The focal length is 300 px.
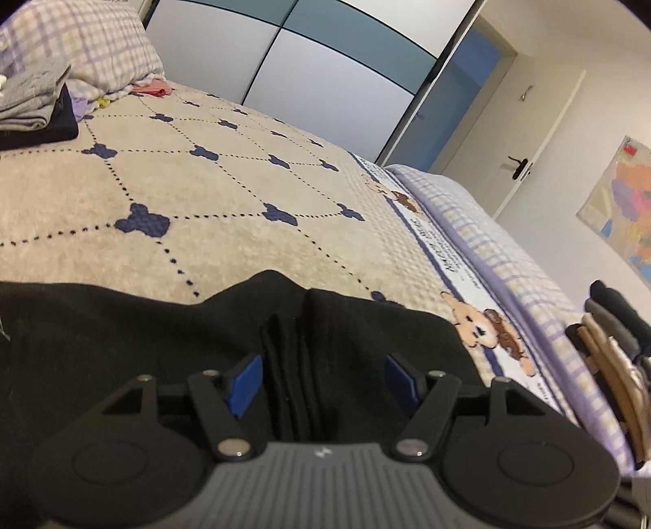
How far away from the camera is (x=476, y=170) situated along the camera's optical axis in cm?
206.3

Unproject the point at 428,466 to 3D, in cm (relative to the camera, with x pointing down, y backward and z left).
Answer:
(4.0, -5.6, -2.3)

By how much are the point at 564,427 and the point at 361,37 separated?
183.5 centimetres

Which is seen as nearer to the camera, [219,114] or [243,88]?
[219,114]

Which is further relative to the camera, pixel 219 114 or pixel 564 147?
pixel 564 147

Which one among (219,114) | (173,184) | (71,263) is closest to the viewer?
(71,263)

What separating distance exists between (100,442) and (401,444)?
7.1cm

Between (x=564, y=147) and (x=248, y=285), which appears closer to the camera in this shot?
(x=248, y=285)

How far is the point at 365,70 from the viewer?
137.4 cm

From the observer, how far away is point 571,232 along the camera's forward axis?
1.395 m

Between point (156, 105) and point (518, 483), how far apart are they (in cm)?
91.9

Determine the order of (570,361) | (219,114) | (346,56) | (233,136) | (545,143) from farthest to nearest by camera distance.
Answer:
(545,143), (346,56), (219,114), (233,136), (570,361)

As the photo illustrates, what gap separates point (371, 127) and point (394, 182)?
68.1 cm

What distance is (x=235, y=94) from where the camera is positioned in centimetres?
138.1

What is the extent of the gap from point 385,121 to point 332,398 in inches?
70.80

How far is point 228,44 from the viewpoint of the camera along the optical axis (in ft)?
3.878

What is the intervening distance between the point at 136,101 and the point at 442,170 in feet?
8.174

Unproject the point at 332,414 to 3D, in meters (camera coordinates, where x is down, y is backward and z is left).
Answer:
(0.077, -0.173, -0.006)

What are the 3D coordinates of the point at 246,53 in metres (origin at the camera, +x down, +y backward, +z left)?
(-1.242, -1.236, 0.407)

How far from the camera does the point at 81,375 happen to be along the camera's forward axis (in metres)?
0.117

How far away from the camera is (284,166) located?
2.155 ft

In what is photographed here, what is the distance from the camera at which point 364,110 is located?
60.50 inches

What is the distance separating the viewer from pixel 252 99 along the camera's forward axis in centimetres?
141.0
